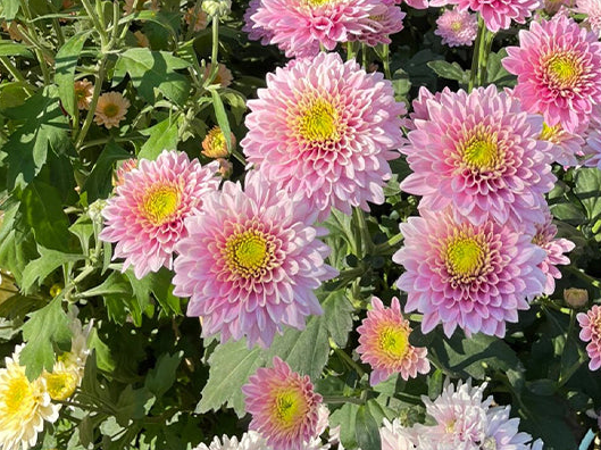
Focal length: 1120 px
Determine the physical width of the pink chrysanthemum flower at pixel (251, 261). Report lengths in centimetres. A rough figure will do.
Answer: 8 cm.
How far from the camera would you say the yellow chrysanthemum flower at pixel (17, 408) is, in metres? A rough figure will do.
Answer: 0.73 m.
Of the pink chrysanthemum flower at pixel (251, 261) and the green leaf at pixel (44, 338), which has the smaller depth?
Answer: The pink chrysanthemum flower.
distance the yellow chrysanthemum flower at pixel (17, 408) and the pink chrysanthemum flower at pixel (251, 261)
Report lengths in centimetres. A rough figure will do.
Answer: 27 cm.
